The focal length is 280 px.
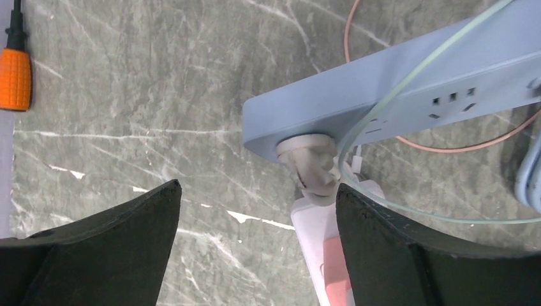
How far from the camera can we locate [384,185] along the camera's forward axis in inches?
10.08

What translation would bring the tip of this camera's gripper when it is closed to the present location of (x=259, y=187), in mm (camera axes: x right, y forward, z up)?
(-4, 128, -16)

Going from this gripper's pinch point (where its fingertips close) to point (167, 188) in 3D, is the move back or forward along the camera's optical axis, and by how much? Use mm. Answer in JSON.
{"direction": "back", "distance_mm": 21}

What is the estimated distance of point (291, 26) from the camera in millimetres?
254

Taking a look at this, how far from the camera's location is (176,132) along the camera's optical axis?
0.938 feet

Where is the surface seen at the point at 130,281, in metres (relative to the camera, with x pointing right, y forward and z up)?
(-0.048, 0.095, -0.044)

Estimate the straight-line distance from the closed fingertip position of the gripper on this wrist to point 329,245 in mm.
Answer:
111

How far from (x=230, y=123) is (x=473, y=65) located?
208 millimetres

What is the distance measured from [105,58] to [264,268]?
0.912 ft

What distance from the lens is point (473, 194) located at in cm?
24.4

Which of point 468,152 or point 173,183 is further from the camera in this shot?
point 468,152

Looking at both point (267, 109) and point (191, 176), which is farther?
point (191, 176)

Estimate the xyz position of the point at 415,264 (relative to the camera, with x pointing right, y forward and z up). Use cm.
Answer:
(3.6, 6.7, -2.7)

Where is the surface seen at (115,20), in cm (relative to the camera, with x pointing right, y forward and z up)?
(-16.0, 28.3, 13.9)

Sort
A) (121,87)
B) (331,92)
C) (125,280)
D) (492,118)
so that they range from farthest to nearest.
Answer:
(121,87)
(492,118)
(331,92)
(125,280)

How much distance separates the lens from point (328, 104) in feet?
0.408

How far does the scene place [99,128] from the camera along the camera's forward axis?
0.986 feet

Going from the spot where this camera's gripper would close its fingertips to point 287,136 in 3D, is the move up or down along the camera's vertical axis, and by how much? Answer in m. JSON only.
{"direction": "up", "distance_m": 0.027}

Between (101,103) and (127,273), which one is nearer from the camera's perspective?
(127,273)

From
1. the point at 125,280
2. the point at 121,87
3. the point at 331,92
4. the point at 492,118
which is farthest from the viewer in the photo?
the point at 121,87

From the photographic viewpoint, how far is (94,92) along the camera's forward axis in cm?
29.6

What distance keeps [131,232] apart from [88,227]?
0.015 meters

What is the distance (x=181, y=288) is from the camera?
307 mm

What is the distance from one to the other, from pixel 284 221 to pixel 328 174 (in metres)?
0.145

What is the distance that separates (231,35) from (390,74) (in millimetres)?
191

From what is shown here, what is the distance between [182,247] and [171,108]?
15.0 centimetres

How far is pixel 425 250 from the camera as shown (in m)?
0.063
